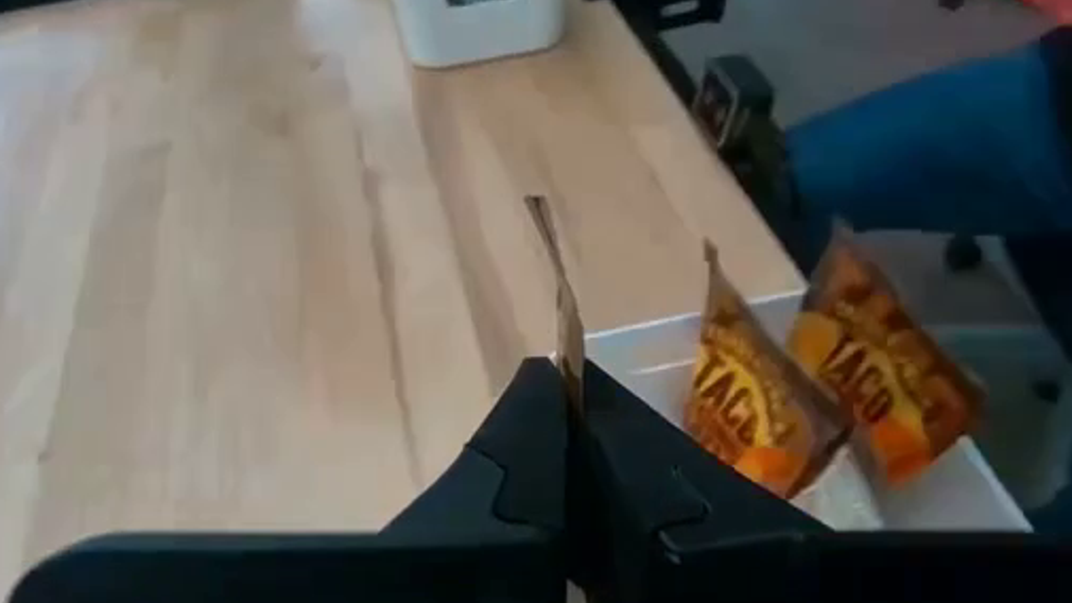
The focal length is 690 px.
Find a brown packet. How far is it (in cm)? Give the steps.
Location: (858, 345)
Opposite edges: (812, 285), (944, 448)
Size in pixels = √((944 − 812)² + (448 − 285)²) = 210 px
Physical size ≈ 7.2 cm
Depth = focal length × physical size ÷ size in pixels = 690 × 7.2 ÷ 210 = 23.7 cm
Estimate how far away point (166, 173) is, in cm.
49.9
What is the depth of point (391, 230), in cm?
43.8
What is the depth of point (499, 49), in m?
0.540
